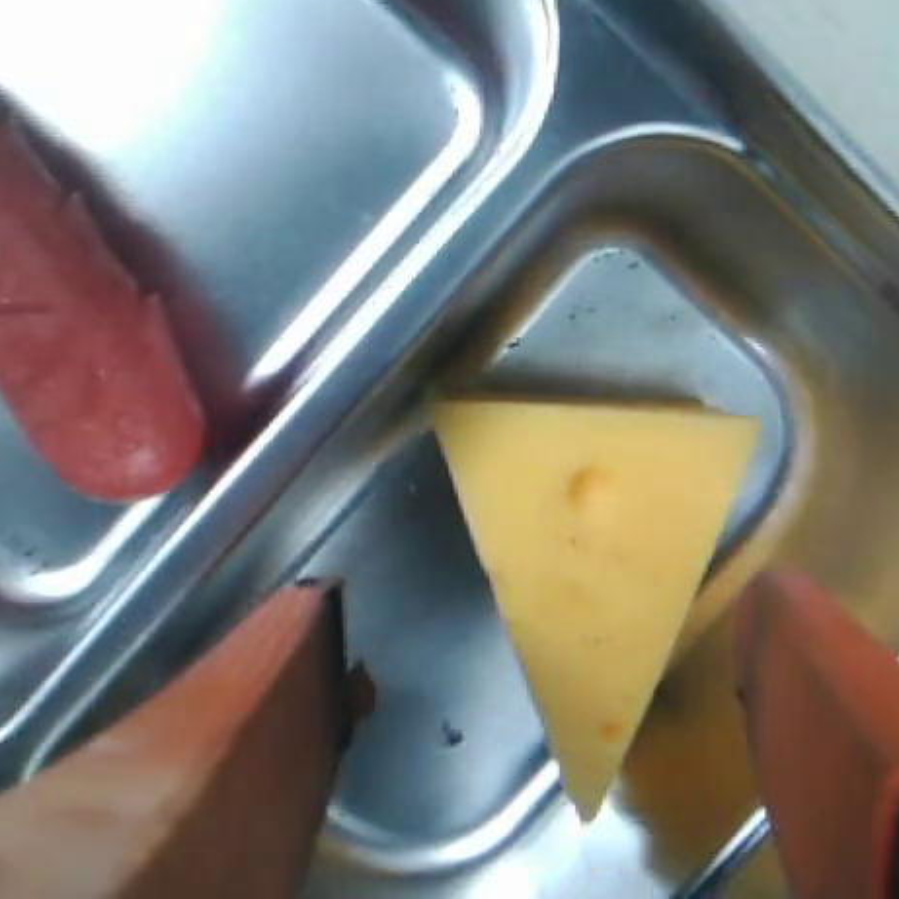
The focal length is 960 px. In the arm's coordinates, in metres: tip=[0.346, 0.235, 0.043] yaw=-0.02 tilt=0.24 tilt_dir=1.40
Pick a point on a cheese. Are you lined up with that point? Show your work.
Cheese: at (597, 550)
Spot straight below the gripper: (542, 568)
Gap right in the picture ≈ 0.009 m
Gap up in the picture ≈ 0.003 m
Picture right, in the arm's axes = (cos(yaw), sin(yaw)) = (cos(-0.02), sin(-0.02)) = (1.000, -0.020)
Picture up, in the arm's axes = (-sin(yaw), cos(yaw)) = (0.020, 1.000)
Move = gap right * picture right + gap up * picture up = 0.009 * (1.000, -0.020) + 0.003 * (0.020, 1.000) = (0.009, 0.003) m
Target = tip + move = (0.346, 0.235) + (0.009, 0.003) = (0.355, 0.238) m
Distance to move = sqrt(0.009^2 + 0.003^2) = 0.009 m
Lined up (within 0.02 m)? 0.009 < 0.02, so yes
